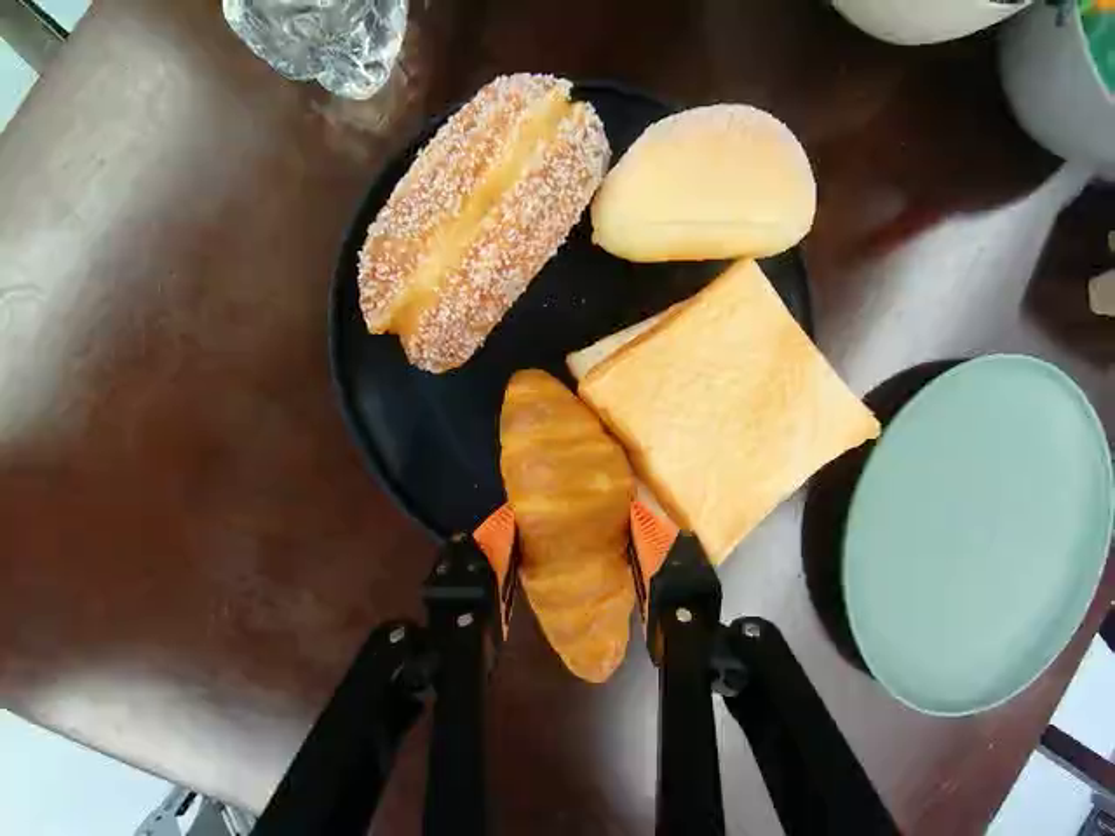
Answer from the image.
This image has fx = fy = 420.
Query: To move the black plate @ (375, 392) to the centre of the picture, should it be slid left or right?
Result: Right.
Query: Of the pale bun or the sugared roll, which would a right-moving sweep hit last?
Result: The pale bun.
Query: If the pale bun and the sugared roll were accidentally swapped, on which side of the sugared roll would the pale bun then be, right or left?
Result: Left.
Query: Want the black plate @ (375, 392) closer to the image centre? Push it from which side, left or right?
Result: Left.
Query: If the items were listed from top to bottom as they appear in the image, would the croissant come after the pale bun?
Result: Yes.
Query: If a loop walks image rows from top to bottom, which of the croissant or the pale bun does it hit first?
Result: The pale bun.
